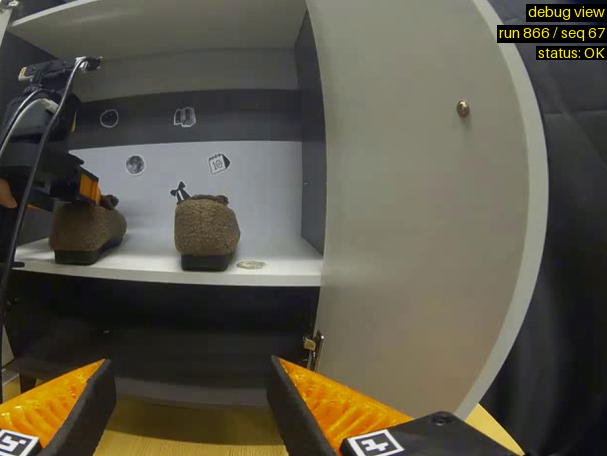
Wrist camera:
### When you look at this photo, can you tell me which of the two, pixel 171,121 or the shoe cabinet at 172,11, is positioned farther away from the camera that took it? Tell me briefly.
My answer is pixel 171,121.

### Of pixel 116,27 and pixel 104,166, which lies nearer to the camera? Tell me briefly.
It looks like pixel 116,27 is nearer.

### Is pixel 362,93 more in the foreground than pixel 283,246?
Yes

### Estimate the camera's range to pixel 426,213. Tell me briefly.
About 7.2 in.

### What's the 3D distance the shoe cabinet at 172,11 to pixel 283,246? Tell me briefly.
Roughly 19.1 in in a straight line.

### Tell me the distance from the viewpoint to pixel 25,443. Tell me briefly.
That's 1.5 in.

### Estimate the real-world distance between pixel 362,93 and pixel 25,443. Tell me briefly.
Just about 12.3 in.

